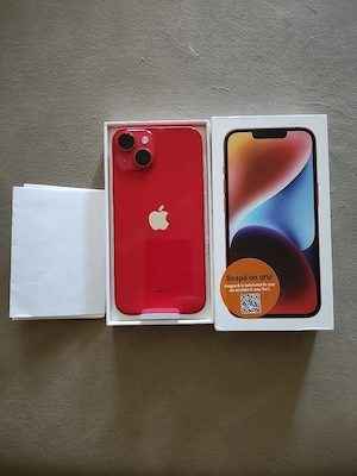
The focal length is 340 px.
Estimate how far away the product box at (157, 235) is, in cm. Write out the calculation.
Edge pixels: (156, 121), (159, 324)
True size across the view ≈ 16.5 cm
Apparent size = √((159 - 156)² + (324 - 121)²) = 203 px
Distance = focal length × true size / apparent size = 340 × 16.5 / 203 = 27.6 cm
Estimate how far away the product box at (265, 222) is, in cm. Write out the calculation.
Edge pixels: (270, 115), (274, 330)
True size across the view ≈ 17.1 cm
Apparent size = √((274 - 270)² + (330 - 115)²) = 215 px
Distance = focal length × true size / apparent size = 340 × 17.1 / 215 = 27.0 cm
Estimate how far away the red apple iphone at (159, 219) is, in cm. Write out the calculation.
Edge pixels: (157, 125), (160, 312)
True size across the view ≈ 14.8 cm
Apparent size = √((160 - 157)² + (312 - 125)²) = 187 px
Distance = focal length × true size / apparent size = 340 × 14.8 / 187 = 26.9 cm
